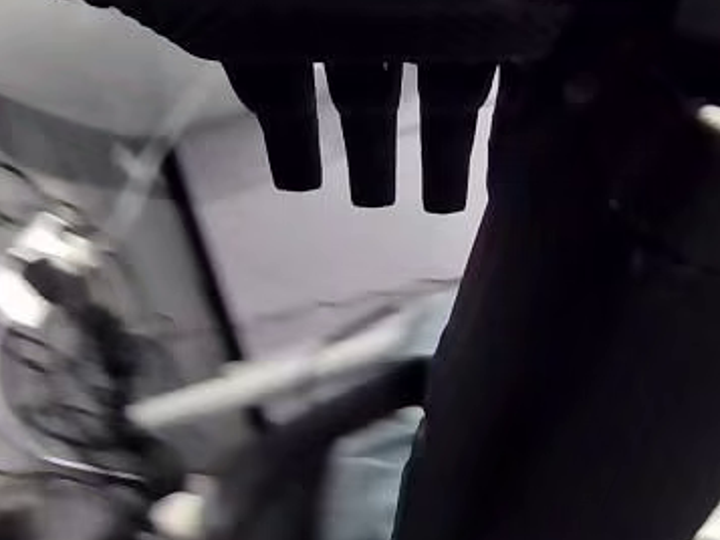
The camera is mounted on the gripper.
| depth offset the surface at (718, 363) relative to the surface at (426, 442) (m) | -0.036 |
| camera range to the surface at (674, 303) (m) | 0.056 |
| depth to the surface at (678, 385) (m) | 0.062 |
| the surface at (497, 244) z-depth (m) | 0.072 |
